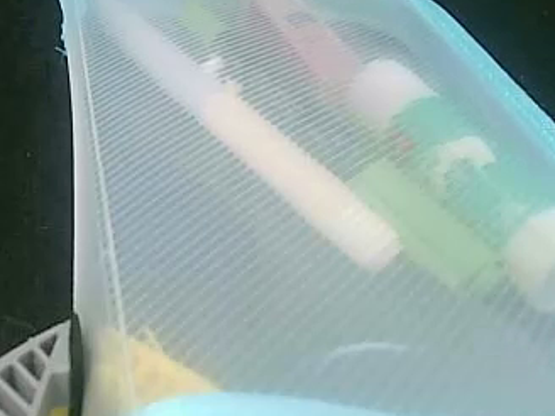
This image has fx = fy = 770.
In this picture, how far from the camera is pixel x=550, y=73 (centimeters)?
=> Estimated at 29.1 centimeters.
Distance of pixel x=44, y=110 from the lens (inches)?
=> Estimated at 9.8 inches.
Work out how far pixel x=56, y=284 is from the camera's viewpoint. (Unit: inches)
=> Close to 9.5 inches.
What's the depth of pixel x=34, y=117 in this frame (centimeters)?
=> Close to 24.8 centimeters.
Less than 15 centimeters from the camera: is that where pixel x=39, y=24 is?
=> no
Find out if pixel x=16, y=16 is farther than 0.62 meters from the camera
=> no
